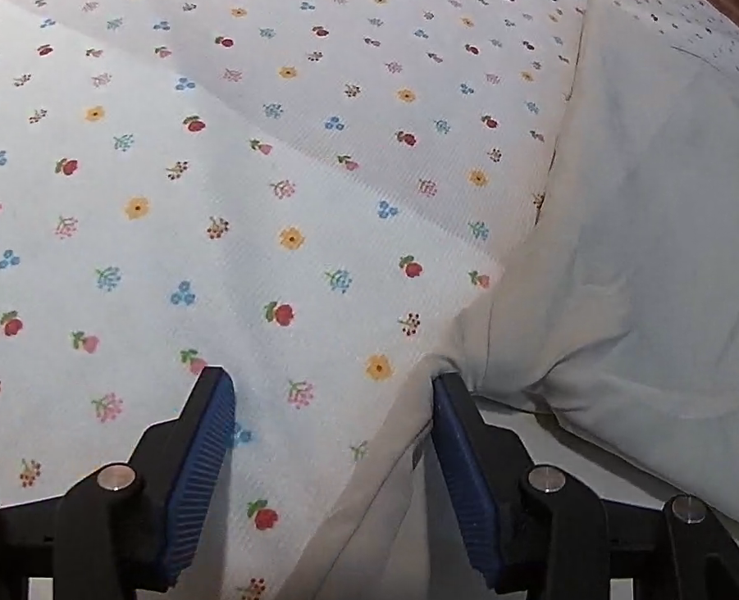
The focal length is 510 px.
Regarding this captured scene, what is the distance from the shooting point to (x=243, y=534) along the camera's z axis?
10.6cm

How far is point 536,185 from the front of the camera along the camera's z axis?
18.3 centimetres

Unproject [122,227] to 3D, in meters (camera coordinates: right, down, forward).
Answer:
(-0.068, -0.019, 0.128)

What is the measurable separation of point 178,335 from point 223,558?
5.6 centimetres

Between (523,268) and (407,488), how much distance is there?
73 millimetres

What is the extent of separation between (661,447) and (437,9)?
21.8 cm

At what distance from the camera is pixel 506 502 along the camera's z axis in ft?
0.25

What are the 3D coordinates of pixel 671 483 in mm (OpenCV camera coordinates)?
(97, 60, 134)

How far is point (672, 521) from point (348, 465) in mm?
76

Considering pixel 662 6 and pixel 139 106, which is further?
pixel 662 6

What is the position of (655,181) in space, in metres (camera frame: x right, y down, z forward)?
(0.125, -0.048, 0.190)

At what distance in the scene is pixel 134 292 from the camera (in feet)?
0.40

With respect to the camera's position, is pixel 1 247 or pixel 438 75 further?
pixel 438 75

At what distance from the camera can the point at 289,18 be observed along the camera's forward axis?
0.623ft

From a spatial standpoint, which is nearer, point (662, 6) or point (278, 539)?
point (278, 539)

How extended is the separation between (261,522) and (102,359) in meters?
0.06

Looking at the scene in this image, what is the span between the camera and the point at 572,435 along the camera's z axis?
0.453 ft

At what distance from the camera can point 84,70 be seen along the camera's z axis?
0.485 feet

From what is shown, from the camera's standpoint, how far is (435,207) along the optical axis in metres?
0.16

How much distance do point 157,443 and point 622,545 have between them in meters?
0.08

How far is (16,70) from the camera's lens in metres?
0.14

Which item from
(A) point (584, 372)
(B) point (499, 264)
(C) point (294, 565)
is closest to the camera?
(C) point (294, 565)

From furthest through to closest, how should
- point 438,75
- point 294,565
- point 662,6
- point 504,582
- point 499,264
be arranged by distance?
point 662,6 → point 438,75 → point 499,264 → point 294,565 → point 504,582
